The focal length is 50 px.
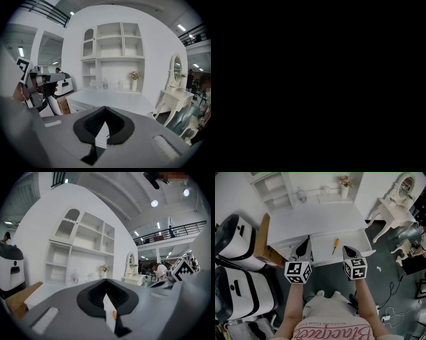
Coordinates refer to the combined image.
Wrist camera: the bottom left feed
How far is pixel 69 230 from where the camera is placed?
0.505 m

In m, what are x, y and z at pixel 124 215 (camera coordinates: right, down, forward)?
(1.764, -3.803, 3.745)

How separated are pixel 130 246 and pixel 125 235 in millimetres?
473

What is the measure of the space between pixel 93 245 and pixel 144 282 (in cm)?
197.1

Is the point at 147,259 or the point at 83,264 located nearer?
the point at 83,264

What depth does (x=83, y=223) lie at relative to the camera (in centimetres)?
83.4

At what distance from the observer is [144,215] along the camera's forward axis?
301.1 centimetres

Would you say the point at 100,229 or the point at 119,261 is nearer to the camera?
the point at 100,229

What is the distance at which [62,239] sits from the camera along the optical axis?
45.1 cm

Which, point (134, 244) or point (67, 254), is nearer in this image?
point (67, 254)

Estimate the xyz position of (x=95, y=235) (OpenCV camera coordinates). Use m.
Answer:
(-0.174, -0.361, 0.863)

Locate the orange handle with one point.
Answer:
(114, 315)

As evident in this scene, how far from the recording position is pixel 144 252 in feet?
12.720

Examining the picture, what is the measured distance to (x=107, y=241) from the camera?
1.029m

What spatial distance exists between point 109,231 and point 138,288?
4.075 ft

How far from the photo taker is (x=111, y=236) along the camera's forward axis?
3.428ft

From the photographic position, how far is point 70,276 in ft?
2.207

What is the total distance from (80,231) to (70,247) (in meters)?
0.359
